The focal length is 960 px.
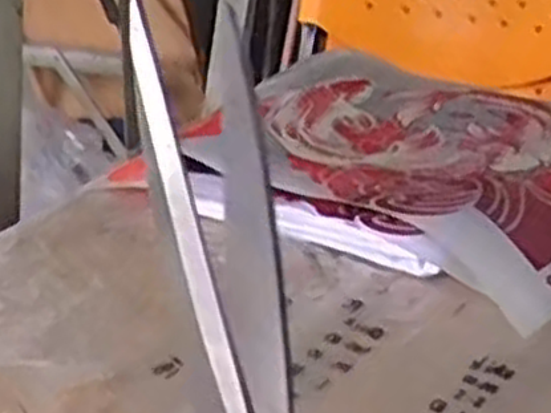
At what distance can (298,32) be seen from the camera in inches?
59.97

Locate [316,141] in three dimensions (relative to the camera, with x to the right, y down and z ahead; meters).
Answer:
(0.033, -0.052, 0.775)

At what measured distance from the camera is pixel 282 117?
31.93 inches

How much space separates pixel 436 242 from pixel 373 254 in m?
0.066

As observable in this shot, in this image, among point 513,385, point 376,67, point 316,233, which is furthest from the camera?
point 376,67

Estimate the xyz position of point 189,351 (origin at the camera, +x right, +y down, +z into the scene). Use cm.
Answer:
(-5.3, 8.9, 58.7)

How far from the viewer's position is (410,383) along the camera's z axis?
22.16 inches

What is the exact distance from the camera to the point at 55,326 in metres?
0.622

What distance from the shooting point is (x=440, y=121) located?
79.2 cm

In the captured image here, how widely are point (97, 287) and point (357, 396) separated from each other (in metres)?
0.212

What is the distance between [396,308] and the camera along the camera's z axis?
636 mm

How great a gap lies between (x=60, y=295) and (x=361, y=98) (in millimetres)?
336

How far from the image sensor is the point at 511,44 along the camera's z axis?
4.489 ft

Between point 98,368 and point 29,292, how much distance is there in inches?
4.32

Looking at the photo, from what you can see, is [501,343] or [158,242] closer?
[501,343]

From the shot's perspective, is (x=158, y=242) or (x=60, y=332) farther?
(x=158, y=242)

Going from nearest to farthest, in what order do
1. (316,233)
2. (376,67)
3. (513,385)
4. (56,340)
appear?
(513,385)
(56,340)
(316,233)
(376,67)

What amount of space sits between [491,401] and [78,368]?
242 mm

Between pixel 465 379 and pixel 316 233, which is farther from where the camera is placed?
pixel 316 233

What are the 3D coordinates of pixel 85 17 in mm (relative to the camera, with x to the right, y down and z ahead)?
(-323, -320, 1628)

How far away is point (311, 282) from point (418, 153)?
136 mm

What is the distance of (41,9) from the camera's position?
174.4 centimetres

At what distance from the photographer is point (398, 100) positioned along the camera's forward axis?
84.3cm
